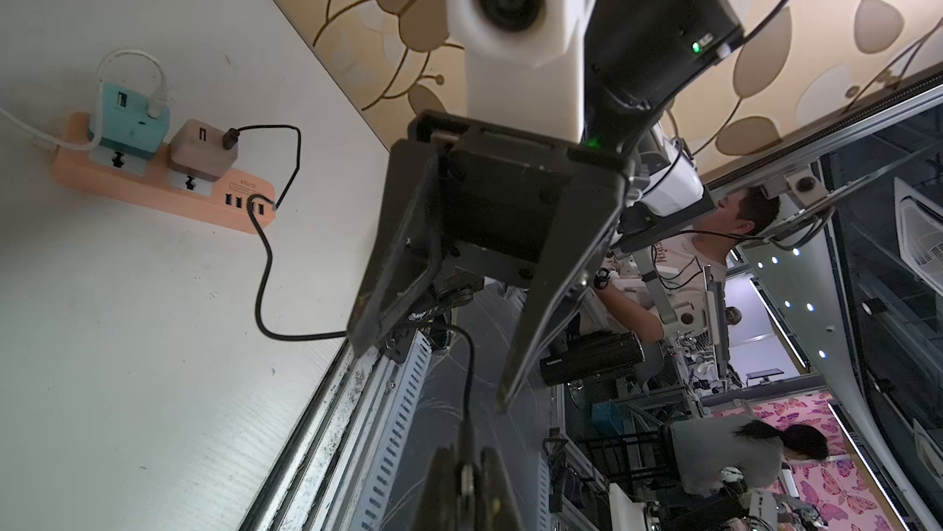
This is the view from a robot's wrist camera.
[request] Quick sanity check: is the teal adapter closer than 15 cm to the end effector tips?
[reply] No.
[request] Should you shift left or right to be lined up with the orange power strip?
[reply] Left.
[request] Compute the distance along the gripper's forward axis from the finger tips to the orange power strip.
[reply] About 23.4 cm.
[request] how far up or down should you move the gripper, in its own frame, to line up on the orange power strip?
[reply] 0.7 cm up.
